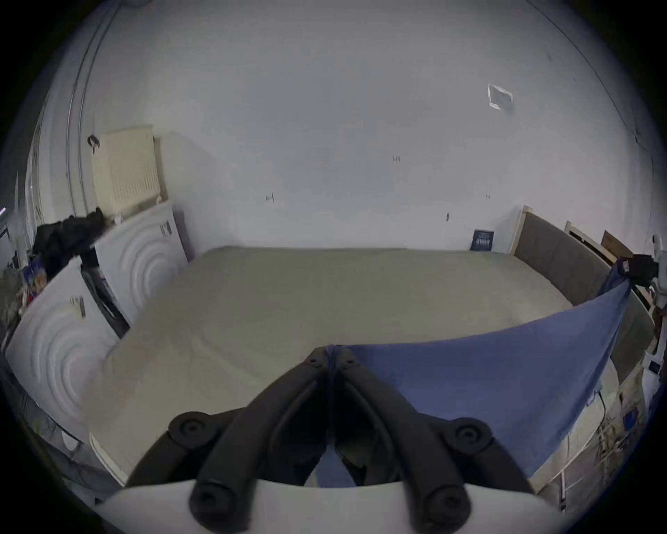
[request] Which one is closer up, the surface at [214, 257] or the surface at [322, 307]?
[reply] the surface at [322, 307]
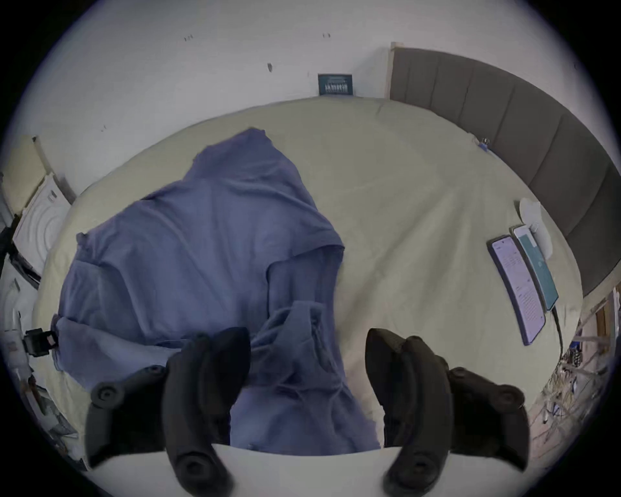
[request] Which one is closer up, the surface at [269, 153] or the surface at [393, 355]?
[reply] the surface at [393, 355]
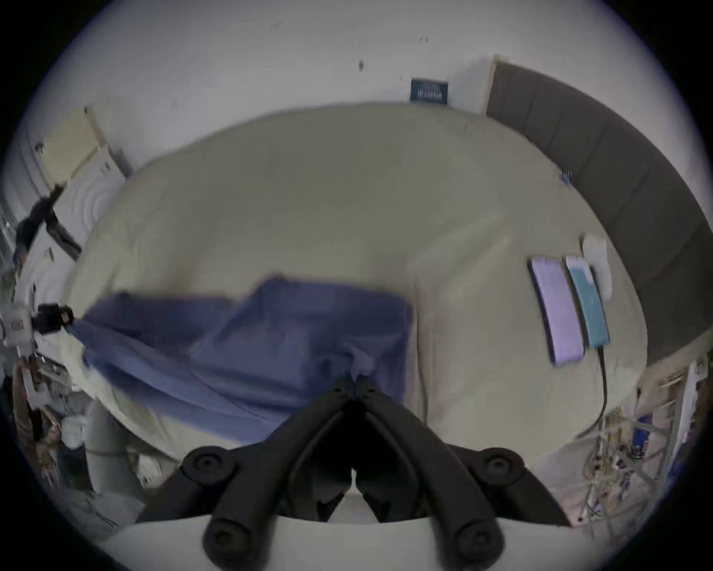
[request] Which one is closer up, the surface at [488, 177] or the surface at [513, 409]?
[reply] the surface at [513, 409]
